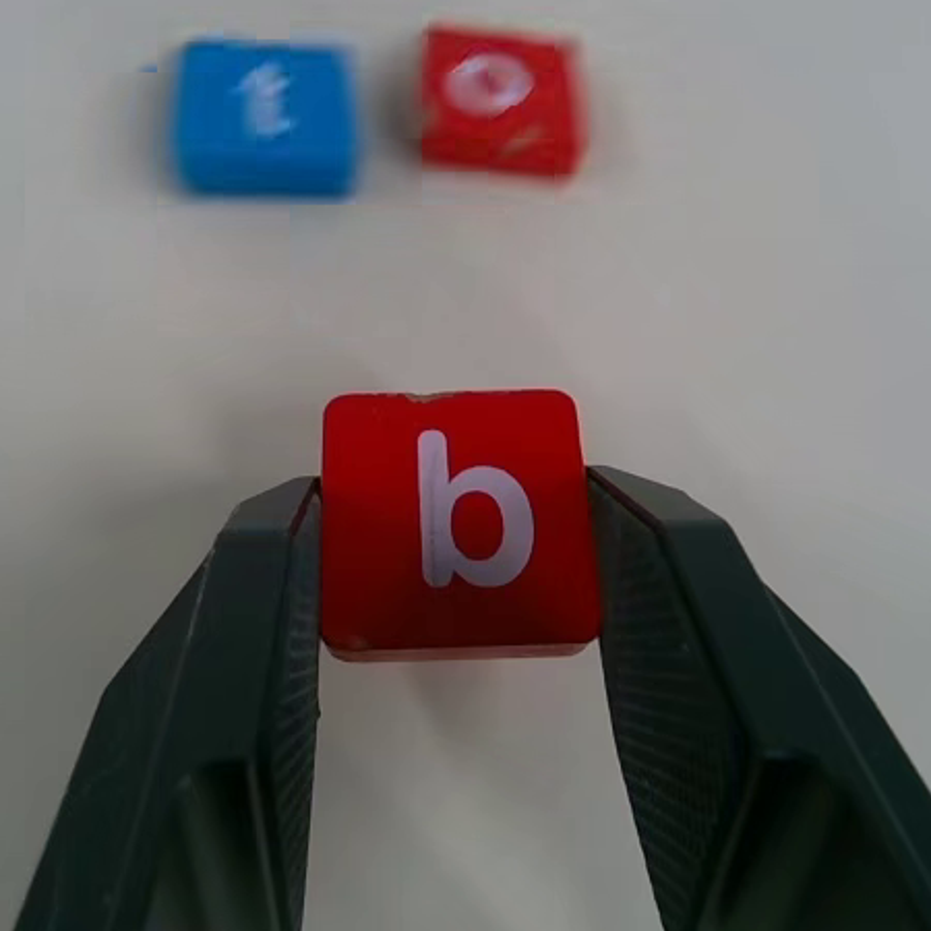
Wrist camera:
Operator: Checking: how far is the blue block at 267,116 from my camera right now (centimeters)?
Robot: Roughly 15.2 cm from the viewpoint.
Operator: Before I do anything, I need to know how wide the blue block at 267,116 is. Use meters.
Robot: Around 0.033 m, I'd say.
